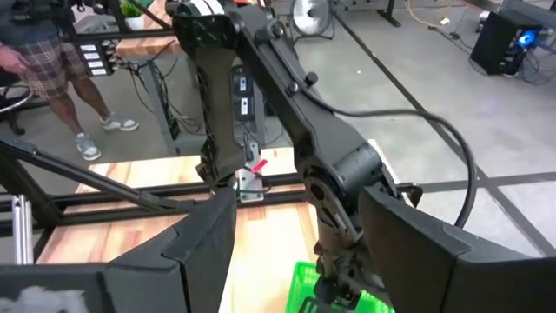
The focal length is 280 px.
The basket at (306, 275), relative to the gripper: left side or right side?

Right.

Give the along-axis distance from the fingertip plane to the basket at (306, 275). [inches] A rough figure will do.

About 11 inches.

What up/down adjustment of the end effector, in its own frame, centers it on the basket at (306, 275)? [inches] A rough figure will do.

Down 12 inches.

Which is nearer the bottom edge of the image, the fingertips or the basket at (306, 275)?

The basket at (306, 275).

